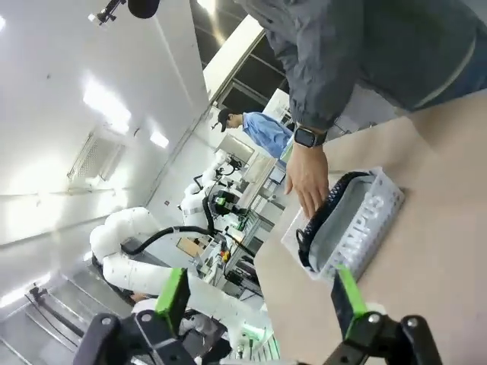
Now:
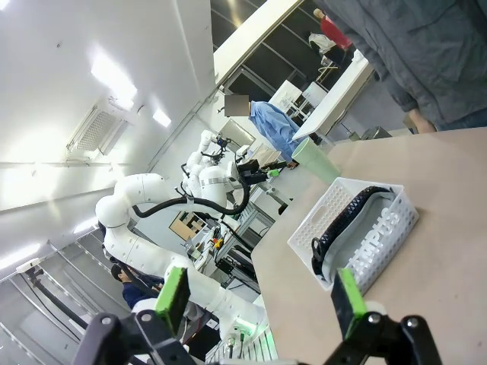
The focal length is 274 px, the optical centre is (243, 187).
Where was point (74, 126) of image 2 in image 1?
[73, 155]
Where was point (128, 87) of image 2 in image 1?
[122, 112]
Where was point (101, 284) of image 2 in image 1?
[115, 309]
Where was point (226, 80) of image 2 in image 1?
[219, 96]
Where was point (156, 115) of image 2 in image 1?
[153, 137]
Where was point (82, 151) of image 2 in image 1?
[83, 179]
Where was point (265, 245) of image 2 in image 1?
[265, 249]
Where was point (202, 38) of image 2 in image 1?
[190, 56]
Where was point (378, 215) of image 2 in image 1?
[362, 200]
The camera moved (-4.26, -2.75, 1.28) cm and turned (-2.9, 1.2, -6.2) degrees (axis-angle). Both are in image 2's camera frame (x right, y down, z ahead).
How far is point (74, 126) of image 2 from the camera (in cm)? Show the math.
Match in image 1: (73, 155)
Lens distortion: too large to triangulate
Estimated depth ≈ 228.6 cm
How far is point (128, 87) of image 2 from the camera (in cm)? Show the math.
Match in image 1: (122, 112)
Lens distortion: too large to triangulate
Estimated depth ≈ 267.8 cm
